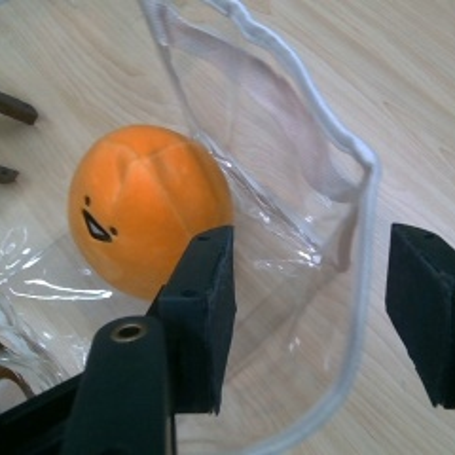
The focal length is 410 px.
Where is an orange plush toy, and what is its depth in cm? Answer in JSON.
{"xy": [148, 190], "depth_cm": 24.3}
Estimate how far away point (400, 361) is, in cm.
33.4
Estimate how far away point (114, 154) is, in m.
0.25
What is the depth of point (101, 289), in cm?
35.8
